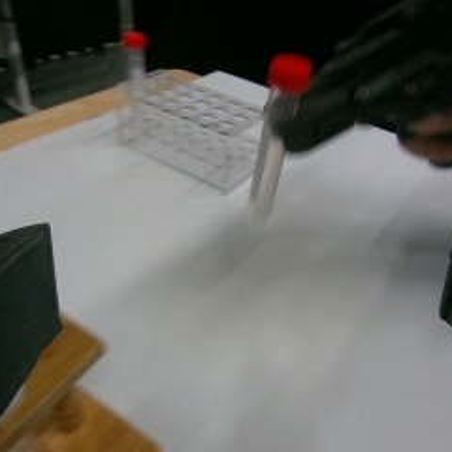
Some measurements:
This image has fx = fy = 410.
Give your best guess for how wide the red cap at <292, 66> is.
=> 0.8 in
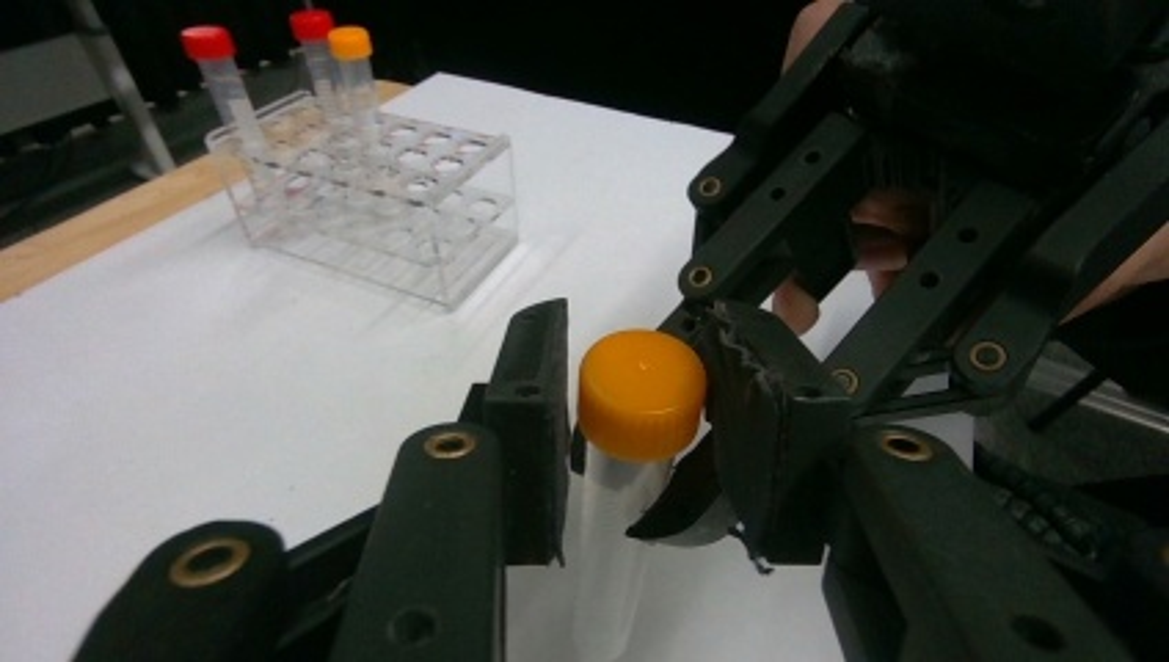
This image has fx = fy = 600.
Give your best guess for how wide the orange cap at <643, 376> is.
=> 0.7 in
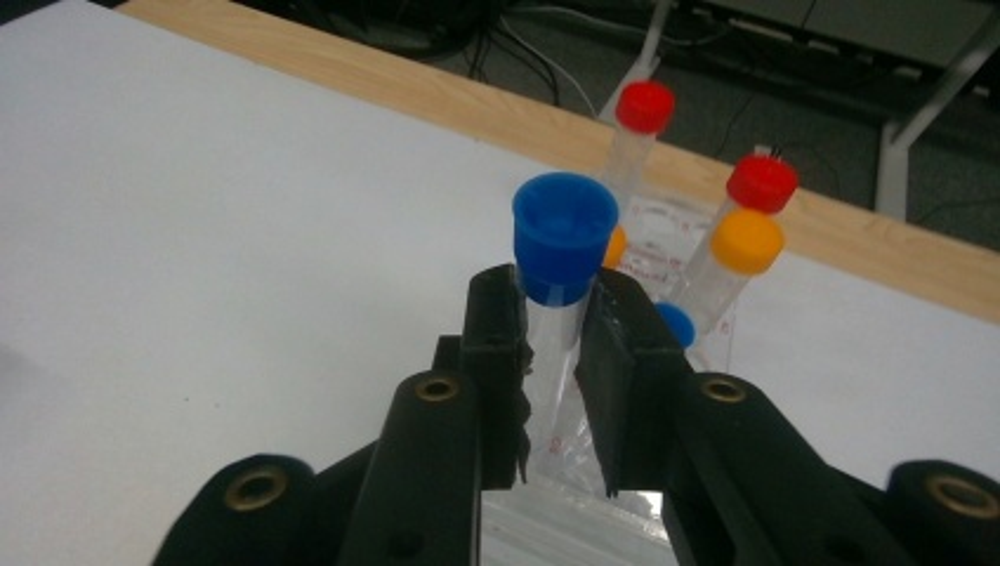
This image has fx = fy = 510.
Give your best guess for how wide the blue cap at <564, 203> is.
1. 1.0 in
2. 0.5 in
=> 2
